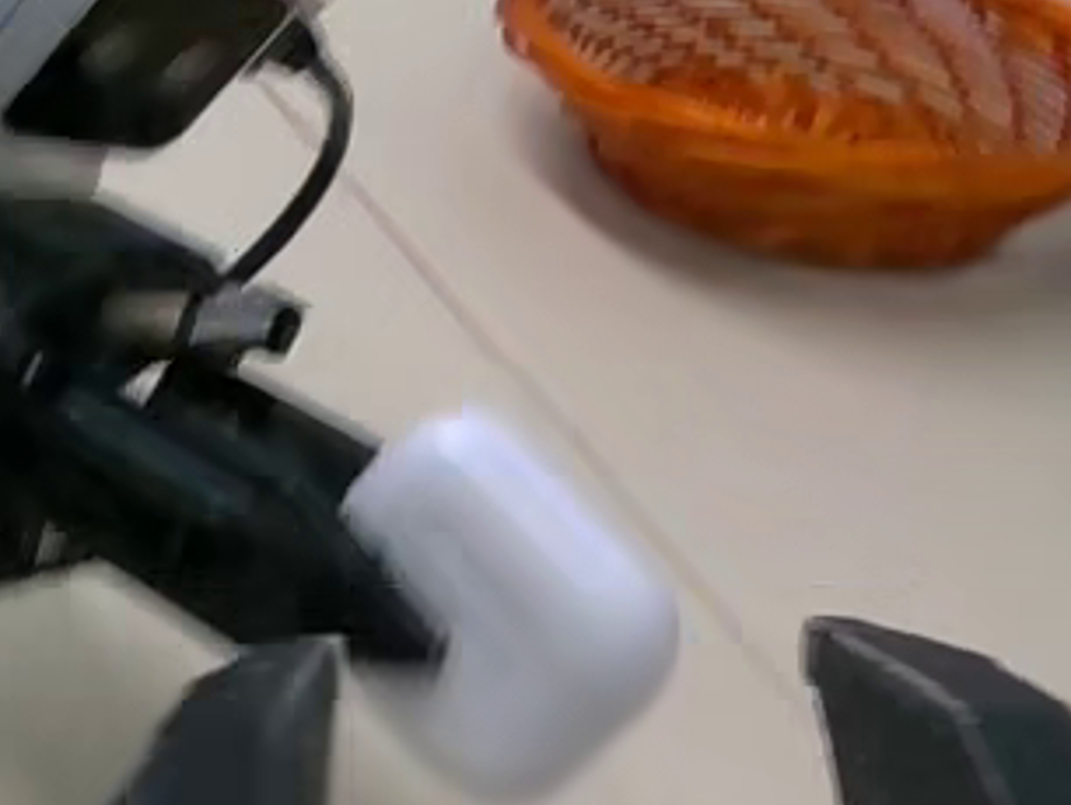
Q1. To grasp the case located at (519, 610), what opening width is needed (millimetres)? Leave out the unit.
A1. 58

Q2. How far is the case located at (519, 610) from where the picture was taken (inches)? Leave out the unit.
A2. 8.1

